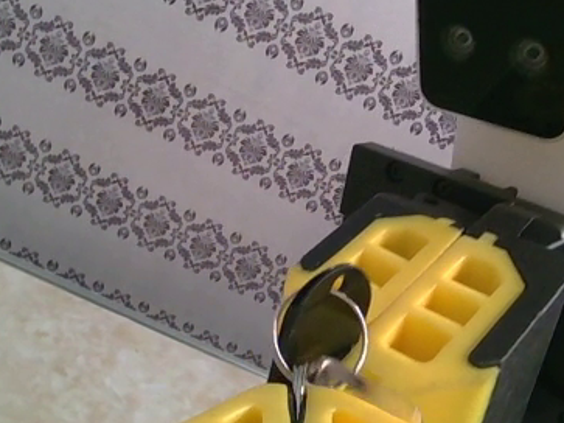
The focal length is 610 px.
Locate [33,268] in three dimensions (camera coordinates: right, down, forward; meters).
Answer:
(-0.294, 0.067, 0.727)

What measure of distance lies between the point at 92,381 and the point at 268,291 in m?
0.25

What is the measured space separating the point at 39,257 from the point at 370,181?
2.096 feet

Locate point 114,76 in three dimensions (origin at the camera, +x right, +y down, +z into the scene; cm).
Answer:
(-18.1, -14.5, 66.0)

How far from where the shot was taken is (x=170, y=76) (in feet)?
2.16

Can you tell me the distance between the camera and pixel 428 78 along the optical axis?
0.522ft

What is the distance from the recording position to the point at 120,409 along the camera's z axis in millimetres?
538

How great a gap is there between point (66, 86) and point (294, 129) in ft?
0.83

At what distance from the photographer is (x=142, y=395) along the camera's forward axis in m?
0.56

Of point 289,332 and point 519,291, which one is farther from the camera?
point 519,291

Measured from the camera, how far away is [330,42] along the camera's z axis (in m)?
0.64

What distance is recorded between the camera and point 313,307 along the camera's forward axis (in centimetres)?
10.8

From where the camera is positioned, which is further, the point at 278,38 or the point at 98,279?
the point at 98,279

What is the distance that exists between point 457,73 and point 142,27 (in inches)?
21.60

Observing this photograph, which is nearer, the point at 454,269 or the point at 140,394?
the point at 454,269

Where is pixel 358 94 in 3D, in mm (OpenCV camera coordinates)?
(83, -127, 660)

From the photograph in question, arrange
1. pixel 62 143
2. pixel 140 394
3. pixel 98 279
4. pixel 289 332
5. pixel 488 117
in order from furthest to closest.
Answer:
pixel 98 279 → pixel 62 143 → pixel 140 394 → pixel 488 117 → pixel 289 332

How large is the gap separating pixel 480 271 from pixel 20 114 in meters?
0.65

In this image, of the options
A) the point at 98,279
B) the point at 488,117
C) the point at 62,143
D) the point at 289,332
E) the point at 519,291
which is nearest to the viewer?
the point at 289,332

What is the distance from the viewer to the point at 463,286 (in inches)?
5.13

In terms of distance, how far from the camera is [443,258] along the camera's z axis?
0.14 metres

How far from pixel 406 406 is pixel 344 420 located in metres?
0.03

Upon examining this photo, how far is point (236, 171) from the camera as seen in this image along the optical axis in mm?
693
